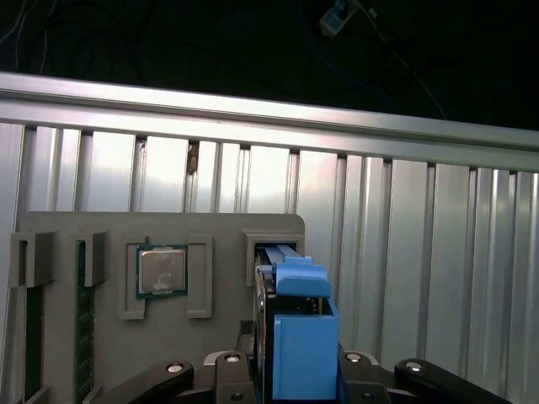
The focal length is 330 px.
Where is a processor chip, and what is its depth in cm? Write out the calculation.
Location: (160, 263)
Edge pixels: (161, 245), (161, 296)
Apparent size = 296 - 245 = 51 px
Real size: about 3.7 cm
Depth = focal length * real size / apparent size = 330 * 3.7 / 51 = 23.9 cm
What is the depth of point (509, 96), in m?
1.21
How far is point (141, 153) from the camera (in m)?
0.26
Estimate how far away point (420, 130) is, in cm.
28.1
